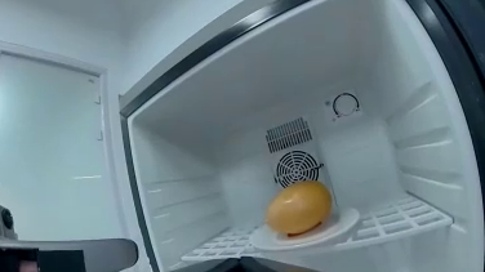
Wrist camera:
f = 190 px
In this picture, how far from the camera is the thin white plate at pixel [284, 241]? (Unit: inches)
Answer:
It's 9.3 in away.
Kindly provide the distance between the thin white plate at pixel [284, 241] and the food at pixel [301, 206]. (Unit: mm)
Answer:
Roughly 51 mm.
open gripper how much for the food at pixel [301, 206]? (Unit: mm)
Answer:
I'd estimate 60 mm.
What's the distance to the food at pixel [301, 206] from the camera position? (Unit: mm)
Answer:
About 229 mm.
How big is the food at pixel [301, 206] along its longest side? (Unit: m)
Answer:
close to 0.090 m
